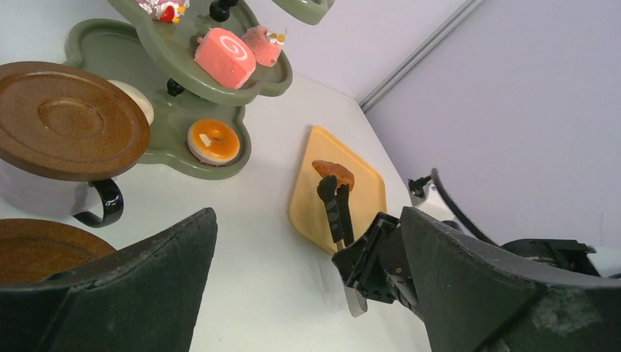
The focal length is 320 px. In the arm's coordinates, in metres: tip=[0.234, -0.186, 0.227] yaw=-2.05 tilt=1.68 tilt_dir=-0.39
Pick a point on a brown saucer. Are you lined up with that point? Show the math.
Brown saucer: at (74, 126)
Going straight down, the gripper lands at: (143, 349)
Gap right in the image ≈ -0.127 m
Gap up in the image ≈ 0.104 m
Image right, in the arm's axes = (cos(yaw), sin(yaw)) = (cos(-2.05), sin(-2.05)) = (-0.461, -0.887)
Image up, in the arm's axes = (-sin(yaw), cos(yaw)) = (0.887, -0.461)
Move = gap right × image right + gap up × image up = -0.127 × (-0.461, -0.887) + 0.104 × (0.887, -0.461) = (0.151, 0.065) m
Goal = tip + move = (0.234, -0.186) + (0.151, 0.065) = (0.385, -0.121) m
Length of the move = √(0.151² + 0.065²) = 0.164 m
Lined up (within 0.02 m)? 0.164 ≥ 0.02, so no
